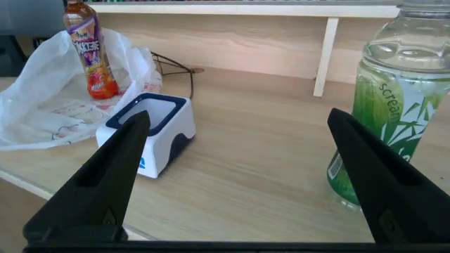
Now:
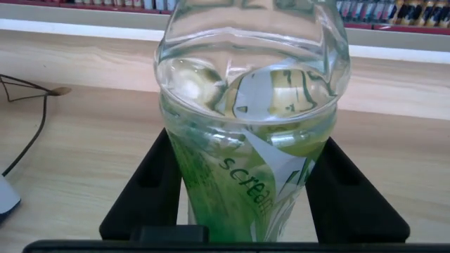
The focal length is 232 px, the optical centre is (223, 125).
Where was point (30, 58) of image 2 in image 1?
[178, 44]
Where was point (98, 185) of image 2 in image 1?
[248, 133]
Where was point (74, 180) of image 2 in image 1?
[228, 128]
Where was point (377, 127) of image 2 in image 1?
out of view
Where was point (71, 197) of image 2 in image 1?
[229, 139]
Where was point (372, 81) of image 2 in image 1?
out of view
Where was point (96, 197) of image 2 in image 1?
[249, 141]
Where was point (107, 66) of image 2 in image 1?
[238, 49]
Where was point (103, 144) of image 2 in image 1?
[243, 107]
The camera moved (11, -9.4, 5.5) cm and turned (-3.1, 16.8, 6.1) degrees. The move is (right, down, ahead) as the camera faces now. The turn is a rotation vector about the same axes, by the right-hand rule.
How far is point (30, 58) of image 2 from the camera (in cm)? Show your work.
In image 1: (178, 44)
Lens distortion: small
With the camera's turn undone = (178, 44) rotated by (3.1, -16.8, -6.1) degrees = (88, 29)
Disparity in x = 88 - 30 = 58 px
Pixels from centre = 88 - 223 = -135 px
Depth = (focal length · move right - pixels from centre · move ahead) / disparity = (232 · 11 - (-135) · 5.5) / 58 = (2552 - (-742.5)) / 58 = 3294.5 / 58 = 56.8 cm
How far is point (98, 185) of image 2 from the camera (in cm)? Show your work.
In image 1: (248, 133)
Lens distortion: small
With the camera's turn undone = (248, 133) rotated by (3.1, -16.8, -6.1) degrees = (180, 121)
Disparity in x = 180 - 98 = 82 px
Pixels from centre = 180 - 223 = -43 px
Depth = (focal length · move right - pixels from centre · move ahead) / disparity = (232 · 11 - (-43) · 5.5) / 82 = (2552 - (-236.5)) / 82 = 2788.5 / 82 = 34.0 cm
